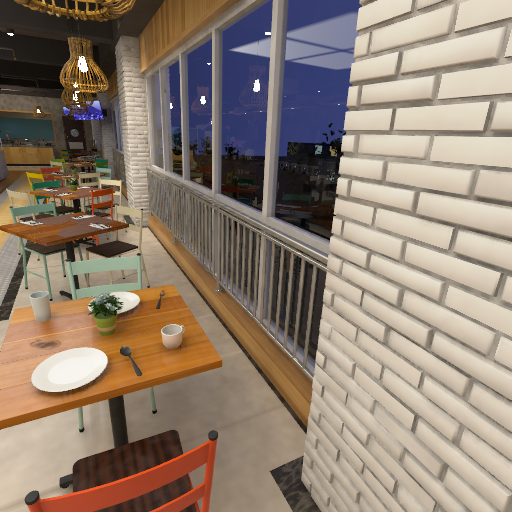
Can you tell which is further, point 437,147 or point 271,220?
point 271,220

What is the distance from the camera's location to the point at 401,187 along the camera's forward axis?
910 mm

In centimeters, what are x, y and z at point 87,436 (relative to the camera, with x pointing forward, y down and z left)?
(177.1, 96.1, 89.7)

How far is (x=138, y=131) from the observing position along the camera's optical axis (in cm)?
529.6

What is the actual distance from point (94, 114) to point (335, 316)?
10.170 m

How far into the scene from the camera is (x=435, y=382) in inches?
34.77

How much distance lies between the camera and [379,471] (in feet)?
3.602

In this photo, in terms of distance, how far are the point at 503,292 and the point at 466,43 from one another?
0.536 metres

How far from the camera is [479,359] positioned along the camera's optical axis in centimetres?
76.3

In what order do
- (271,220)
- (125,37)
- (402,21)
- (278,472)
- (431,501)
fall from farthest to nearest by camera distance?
(125,37) > (271,220) > (278,472) > (431,501) > (402,21)

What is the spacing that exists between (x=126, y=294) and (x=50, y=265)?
9.548 feet

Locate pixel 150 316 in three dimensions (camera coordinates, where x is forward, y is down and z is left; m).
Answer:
(1.513, 0.275, 0.480)

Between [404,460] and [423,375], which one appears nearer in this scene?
[423,375]

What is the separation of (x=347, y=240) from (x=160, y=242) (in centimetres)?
422.9

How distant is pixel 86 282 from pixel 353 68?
129.60 inches

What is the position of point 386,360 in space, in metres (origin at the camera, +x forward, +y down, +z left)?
(1.021, 0.321, -0.400)

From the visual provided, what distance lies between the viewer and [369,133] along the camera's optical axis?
0.987 metres

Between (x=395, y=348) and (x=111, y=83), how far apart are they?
9.747 metres

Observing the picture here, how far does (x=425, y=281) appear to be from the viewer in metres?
0.861

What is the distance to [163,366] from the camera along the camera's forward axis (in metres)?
1.192

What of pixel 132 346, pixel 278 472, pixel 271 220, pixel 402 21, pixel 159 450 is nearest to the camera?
pixel 402 21

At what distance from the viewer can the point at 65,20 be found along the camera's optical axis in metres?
4.748

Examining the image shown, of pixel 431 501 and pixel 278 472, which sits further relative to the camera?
pixel 278 472
